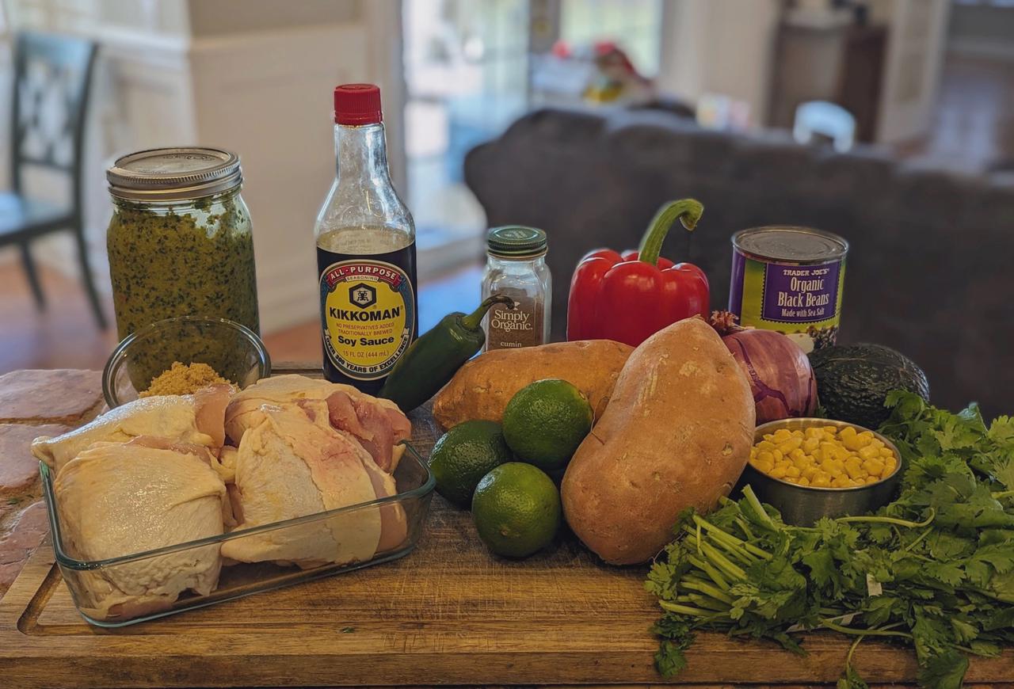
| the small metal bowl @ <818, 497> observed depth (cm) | 84.6 |
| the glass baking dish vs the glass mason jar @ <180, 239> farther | glass mason jar |
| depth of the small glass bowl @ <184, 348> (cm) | 98.3 |
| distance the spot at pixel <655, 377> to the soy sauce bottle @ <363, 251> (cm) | 22.8 |
